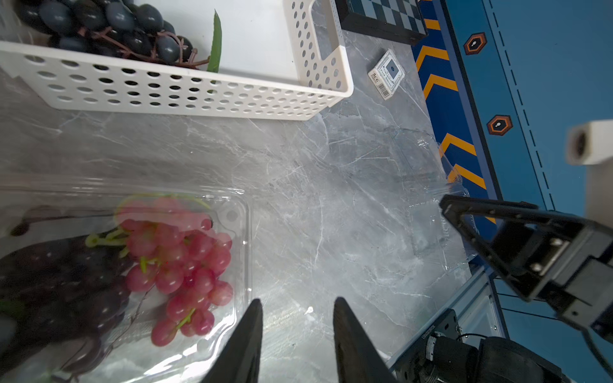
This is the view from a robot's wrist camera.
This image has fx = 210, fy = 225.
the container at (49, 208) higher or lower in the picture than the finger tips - higher
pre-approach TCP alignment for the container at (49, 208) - left by 19 centimeters and up by 0 centimeters
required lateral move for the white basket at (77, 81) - left
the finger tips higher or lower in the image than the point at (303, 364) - higher
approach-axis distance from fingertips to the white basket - 10 centimeters
